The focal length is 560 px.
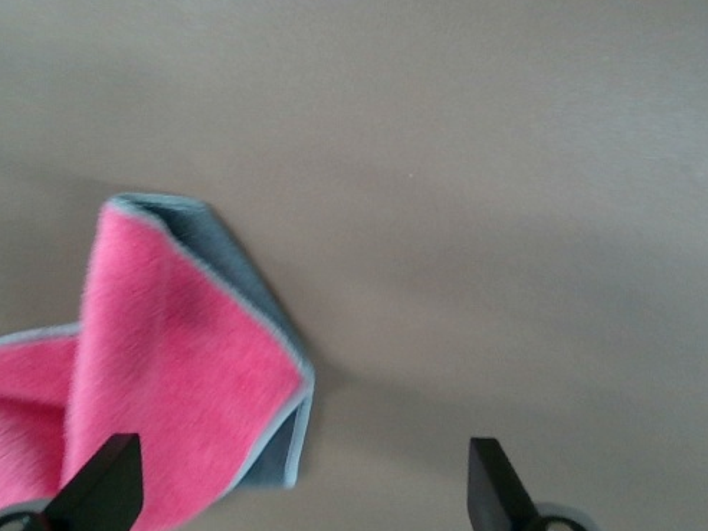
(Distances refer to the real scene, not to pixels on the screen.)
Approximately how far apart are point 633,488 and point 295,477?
0.169 m

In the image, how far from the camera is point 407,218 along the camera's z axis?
0.244 metres

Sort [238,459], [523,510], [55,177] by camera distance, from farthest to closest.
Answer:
[238,459], [55,177], [523,510]

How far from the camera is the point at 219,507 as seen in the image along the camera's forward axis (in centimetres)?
28.4

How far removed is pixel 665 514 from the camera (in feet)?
0.939

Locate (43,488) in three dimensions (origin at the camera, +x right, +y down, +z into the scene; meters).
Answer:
(-0.147, 0.105, 0.263)

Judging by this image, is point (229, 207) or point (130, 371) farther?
point (229, 207)

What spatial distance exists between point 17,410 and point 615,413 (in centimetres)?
28.4

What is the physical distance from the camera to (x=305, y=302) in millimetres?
255

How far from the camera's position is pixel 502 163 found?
9.37 inches

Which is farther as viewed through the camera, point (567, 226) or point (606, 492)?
point (606, 492)

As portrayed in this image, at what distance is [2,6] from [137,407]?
0.562 ft

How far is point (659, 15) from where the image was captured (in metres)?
0.221

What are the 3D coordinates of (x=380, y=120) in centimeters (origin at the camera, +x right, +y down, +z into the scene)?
(1.1, -6.1, 23.3)

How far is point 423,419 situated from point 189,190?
153 millimetres

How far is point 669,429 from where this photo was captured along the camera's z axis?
273mm

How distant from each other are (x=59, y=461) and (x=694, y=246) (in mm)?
308

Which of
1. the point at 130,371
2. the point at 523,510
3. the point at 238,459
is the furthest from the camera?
the point at 238,459

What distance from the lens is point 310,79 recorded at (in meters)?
0.228

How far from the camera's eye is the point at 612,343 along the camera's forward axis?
0.261 m

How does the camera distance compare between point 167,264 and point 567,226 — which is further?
point 567,226

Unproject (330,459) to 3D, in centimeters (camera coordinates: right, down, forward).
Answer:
(-1.2, 9.5, 27.7)

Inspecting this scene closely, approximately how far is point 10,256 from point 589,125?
0.856 feet
